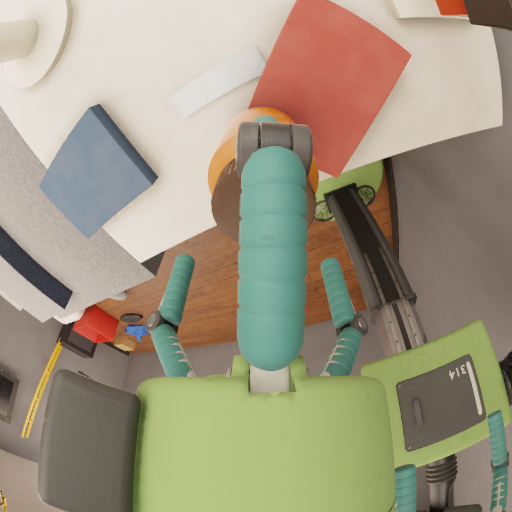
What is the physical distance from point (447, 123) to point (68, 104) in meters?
0.603

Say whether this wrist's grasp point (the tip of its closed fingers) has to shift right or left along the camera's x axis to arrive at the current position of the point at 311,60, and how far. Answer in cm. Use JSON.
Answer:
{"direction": "right", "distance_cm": 5.5}

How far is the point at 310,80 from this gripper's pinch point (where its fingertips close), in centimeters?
18.5

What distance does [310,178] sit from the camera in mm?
156

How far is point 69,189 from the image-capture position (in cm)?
28.4

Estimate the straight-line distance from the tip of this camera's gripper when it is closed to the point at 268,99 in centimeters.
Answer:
16.8

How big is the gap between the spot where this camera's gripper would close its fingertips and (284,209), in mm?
91

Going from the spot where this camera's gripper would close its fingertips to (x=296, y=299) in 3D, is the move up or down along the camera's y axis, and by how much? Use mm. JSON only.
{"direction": "down", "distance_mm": 25}

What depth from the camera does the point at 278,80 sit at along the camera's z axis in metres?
0.183

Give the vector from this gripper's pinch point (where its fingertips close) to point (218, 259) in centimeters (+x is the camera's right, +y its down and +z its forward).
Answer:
(-29.1, 4.4, 156.9)

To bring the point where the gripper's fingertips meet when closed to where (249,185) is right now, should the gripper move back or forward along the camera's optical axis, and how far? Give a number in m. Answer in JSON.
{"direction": "back", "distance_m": 0.088}

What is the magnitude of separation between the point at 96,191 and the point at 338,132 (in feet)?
1.220

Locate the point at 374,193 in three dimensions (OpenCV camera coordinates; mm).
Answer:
(597, -315, 983)

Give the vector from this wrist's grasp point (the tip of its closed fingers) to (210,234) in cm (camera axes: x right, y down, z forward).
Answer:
(-31.8, -13.2, 138.7)

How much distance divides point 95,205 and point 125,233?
96 millimetres

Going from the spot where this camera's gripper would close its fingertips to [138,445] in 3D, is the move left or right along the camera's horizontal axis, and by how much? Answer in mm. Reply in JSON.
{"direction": "left", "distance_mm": 29}

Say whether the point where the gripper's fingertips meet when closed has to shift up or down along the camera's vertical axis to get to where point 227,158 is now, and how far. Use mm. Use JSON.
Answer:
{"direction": "up", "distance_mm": 52}

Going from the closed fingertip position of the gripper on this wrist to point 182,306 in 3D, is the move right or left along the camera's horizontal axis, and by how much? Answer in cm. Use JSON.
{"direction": "left", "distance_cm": 4.5}

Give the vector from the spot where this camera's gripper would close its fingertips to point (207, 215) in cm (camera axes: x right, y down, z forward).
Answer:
(-8.6, -5.3, 24.2)

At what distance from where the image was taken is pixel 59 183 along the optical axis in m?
0.272
